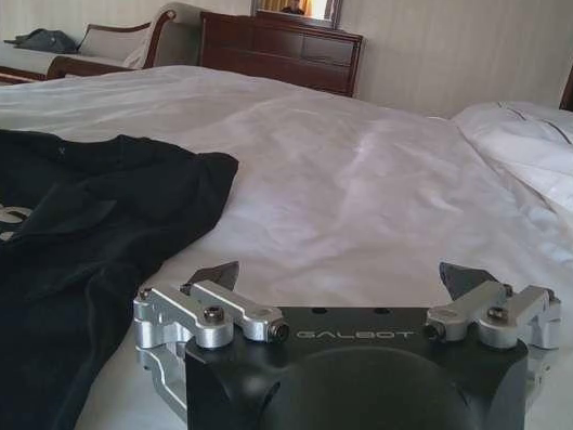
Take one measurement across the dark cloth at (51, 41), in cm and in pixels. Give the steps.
Actual size ≈ 46.5 cm
Endpoints: (16, 37), (75, 44)
Size in pixels = √((75 - 16)² + (44 - 37)²) = 59 px
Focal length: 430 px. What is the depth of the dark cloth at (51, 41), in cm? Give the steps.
Depth = focal length · actual size / size in pixels = 430 · 46.5 / 59 = 338.9 cm
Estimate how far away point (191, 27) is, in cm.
302.8
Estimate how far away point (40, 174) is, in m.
0.420
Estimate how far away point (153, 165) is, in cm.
42.4
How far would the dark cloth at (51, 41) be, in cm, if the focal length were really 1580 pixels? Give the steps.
Depth = focal length · actual size / size in pixels = 1580 · 46.5 / 59 = 1245.3 cm
